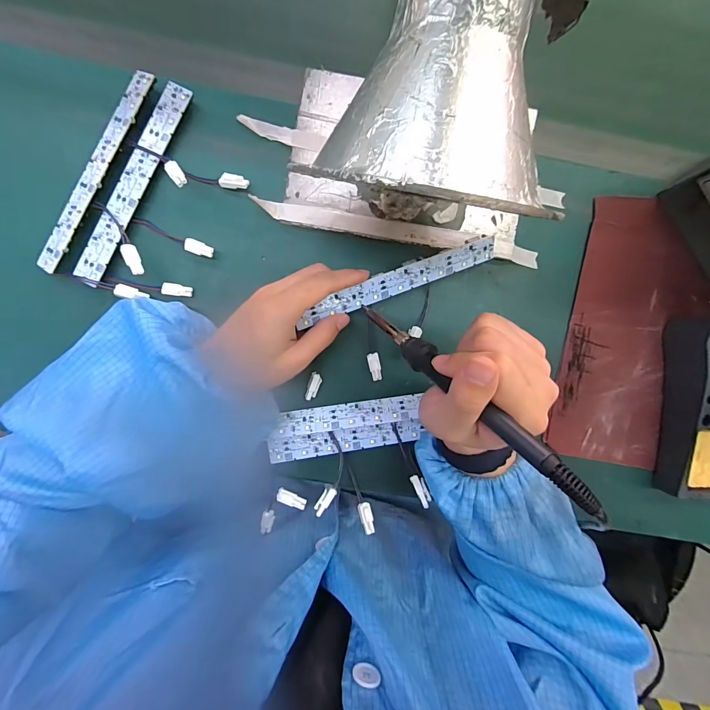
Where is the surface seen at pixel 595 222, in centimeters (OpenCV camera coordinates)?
(23.1, -12.9, 35.0)

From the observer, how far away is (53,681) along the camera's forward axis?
223mm

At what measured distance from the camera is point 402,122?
0.579ft

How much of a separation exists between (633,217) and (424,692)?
0.442m

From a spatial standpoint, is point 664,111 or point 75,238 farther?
point 664,111

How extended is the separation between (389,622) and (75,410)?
0.997ft

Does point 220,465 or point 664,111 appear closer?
point 220,465

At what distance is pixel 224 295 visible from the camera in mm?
337

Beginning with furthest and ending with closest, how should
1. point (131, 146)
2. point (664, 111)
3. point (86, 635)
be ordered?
point (664, 111), point (131, 146), point (86, 635)

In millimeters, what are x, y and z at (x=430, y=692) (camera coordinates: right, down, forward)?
(55, 244, 277)

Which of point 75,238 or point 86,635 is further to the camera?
point 75,238

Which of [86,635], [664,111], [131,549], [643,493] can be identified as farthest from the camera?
[664,111]

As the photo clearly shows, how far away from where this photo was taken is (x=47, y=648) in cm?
23.8

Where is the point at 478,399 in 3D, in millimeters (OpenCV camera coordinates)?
(67, 23, 200)

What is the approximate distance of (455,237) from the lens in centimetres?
33.8

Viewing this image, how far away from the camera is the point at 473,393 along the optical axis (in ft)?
0.654

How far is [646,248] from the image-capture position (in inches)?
14.17

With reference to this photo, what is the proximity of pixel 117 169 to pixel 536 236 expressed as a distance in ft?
1.281

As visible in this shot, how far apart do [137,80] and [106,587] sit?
423 mm

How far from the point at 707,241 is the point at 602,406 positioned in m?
0.190

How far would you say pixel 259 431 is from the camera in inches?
12.96

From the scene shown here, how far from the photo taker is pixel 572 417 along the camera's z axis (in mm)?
364

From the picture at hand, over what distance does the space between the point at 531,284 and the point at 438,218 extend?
0.111 m
